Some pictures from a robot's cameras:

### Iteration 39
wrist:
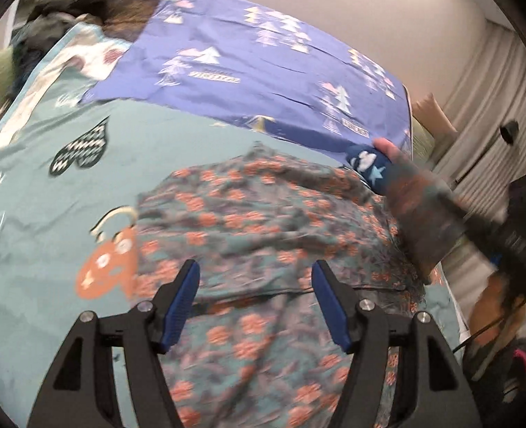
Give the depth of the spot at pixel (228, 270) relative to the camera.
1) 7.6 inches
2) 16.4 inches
1
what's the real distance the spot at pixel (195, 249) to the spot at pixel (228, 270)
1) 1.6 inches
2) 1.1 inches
1
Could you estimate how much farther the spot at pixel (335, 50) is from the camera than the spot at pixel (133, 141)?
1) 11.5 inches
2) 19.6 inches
2

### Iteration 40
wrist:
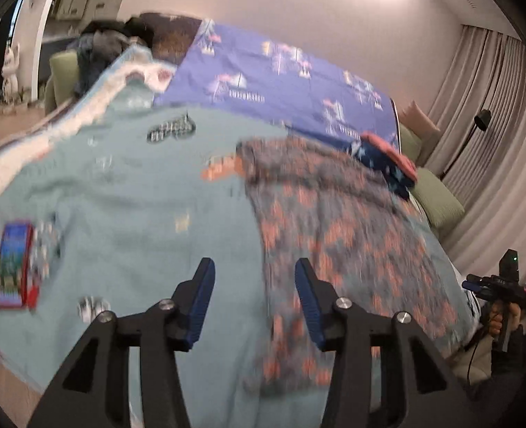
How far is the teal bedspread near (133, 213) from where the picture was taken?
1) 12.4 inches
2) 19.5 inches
1
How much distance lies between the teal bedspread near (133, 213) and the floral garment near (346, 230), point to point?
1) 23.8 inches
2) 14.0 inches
2

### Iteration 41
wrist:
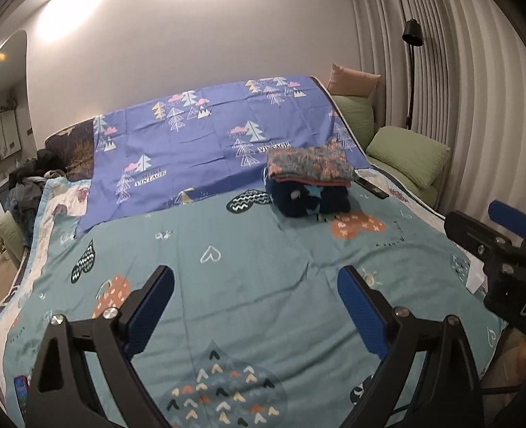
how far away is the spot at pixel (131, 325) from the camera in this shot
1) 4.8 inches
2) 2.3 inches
2
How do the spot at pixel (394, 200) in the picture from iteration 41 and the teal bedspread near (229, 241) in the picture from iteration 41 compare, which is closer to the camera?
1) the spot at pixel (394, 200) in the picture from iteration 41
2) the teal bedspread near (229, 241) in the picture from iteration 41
2
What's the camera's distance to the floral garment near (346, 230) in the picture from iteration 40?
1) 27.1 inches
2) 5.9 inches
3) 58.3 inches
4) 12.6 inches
4
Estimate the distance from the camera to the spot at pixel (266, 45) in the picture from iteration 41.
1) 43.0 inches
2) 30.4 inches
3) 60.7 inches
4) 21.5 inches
1
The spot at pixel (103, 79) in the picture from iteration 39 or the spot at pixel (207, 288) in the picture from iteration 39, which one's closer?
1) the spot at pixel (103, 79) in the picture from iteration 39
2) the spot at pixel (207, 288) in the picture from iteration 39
2
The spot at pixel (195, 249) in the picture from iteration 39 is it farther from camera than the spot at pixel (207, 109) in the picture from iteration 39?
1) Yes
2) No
2
